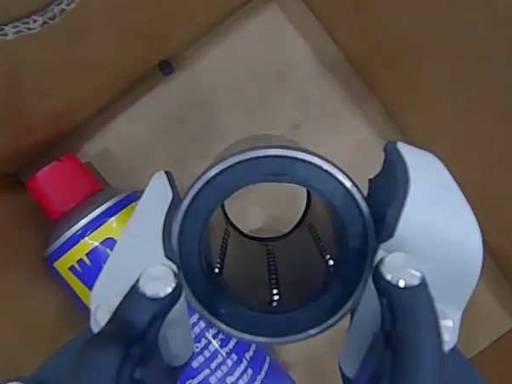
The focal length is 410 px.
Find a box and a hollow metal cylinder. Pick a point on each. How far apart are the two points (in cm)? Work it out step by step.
Box: at (434, 42), depth ≈ 17.6 cm
Hollow metal cylinder: at (272, 328), depth ≈ 10.7 cm
Difference across the image ≈ 12.4 cm
Depth difference = 17.6 - 10.7 = 6.9 cm
Distance = √(difference across the image² + depth difference²) = √(12.4² + 6.9²) = 14.2 cm
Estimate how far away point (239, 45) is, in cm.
26.5
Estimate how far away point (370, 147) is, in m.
0.273
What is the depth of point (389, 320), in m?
0.075
